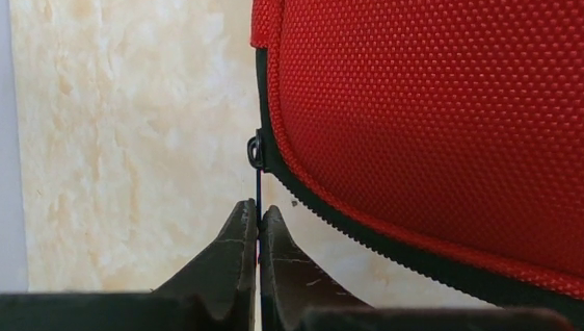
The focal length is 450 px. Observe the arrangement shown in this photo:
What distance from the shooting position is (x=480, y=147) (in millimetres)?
101

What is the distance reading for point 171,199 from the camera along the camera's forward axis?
12.30 inches

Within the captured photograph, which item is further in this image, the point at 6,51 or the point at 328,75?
the point at 6,51

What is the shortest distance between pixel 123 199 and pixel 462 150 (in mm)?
299

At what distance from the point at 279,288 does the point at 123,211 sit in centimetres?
30.0

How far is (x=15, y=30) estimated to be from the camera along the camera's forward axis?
0.388m

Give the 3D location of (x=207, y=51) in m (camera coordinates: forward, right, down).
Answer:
(0.265, -0.051, -0.068)

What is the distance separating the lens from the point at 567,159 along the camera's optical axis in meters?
0.095

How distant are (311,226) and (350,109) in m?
0.143

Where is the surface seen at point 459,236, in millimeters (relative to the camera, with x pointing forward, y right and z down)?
(108, 39, 17)

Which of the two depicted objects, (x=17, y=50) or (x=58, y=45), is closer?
(x=58, y=45)

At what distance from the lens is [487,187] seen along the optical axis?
103 mm

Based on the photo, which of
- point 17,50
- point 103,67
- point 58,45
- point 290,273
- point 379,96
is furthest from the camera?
point 17,50

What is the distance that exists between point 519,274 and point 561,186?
21 millimetres

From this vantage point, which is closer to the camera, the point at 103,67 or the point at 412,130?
the point at 412,130

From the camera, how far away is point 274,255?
0.099m

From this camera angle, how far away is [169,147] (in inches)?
11.88

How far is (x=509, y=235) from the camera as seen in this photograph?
0.338 ft

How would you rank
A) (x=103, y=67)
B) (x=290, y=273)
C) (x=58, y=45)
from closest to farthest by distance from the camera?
1. (x=290, y=273)
2. (x=103, y=67)
3. (x=58, y=45)

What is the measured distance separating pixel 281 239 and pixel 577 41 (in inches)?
2.93

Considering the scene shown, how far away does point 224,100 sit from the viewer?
265mm

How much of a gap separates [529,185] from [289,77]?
6.3 cm

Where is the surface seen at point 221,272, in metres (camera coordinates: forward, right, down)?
(0.089, -0.014, 0.021)
